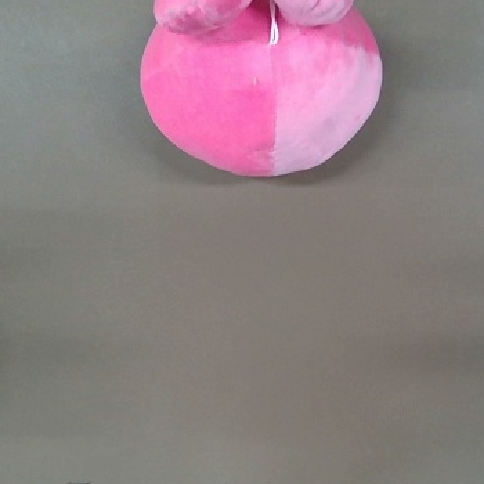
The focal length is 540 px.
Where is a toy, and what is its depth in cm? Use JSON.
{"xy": [262, 68], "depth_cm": 37.1}
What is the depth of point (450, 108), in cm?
49.4
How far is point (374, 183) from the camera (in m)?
0.52
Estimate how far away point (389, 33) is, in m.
0.47
